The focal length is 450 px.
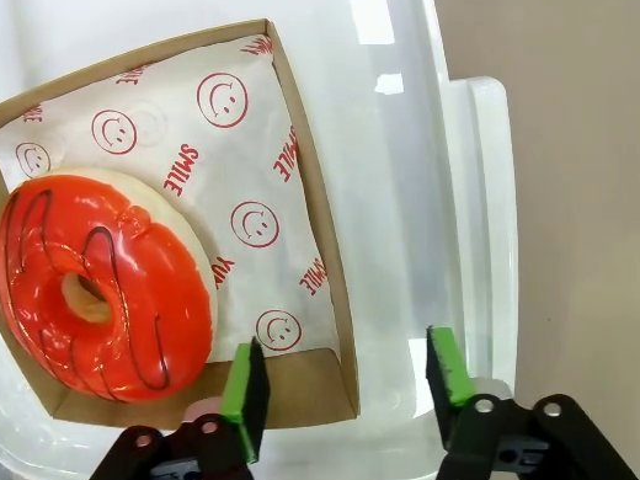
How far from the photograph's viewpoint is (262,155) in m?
0.142

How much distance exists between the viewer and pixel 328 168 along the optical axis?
0.474ft

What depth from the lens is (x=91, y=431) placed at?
0.682 ft

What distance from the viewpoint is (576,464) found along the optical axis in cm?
7.7

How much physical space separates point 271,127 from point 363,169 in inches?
1.28

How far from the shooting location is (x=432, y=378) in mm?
132

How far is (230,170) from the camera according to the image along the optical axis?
0.145 meters

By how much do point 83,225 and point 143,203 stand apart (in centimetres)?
2.1

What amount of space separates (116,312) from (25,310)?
1.55 inches

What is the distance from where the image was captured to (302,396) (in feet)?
0.523

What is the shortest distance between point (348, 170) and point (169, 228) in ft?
0.198

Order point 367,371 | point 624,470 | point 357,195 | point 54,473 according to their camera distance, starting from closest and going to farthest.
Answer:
point 624,470, point 357,195, point 367,371, point 54,473

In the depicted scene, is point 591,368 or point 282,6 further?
point 591,368

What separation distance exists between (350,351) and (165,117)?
0.101 metres

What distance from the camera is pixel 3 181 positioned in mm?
150

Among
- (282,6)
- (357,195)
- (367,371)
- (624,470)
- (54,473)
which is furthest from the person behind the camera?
(54,473)

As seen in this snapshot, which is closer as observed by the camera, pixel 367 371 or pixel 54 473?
pixel 367 371

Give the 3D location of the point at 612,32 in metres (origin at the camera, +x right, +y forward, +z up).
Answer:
(0.107, 0.125, 0.074)

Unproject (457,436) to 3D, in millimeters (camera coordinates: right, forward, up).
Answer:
(31, 90, -44)

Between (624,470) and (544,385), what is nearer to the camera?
(624,470)

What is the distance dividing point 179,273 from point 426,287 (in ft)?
0.278

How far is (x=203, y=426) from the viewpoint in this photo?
0.102 metres

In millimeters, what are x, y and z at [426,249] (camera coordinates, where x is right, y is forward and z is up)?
(36, 150, -3)
